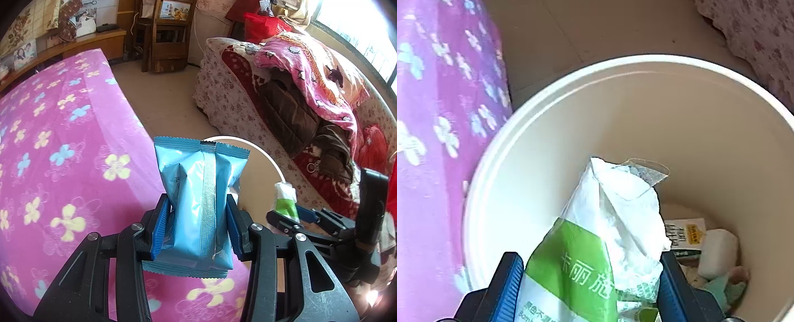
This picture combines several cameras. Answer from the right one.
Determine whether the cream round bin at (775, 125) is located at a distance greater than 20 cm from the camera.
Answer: Yes.
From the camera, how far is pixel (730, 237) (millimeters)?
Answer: The camera is 389 mm from pixel (730, 237).
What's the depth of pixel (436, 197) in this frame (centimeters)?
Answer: 20.5 cm, roughly.
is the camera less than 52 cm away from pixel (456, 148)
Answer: Yes.
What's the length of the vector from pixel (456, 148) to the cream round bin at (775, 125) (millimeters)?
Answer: I'd say 260 mm.
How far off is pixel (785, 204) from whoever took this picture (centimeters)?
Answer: The depth is 24.9 cm.
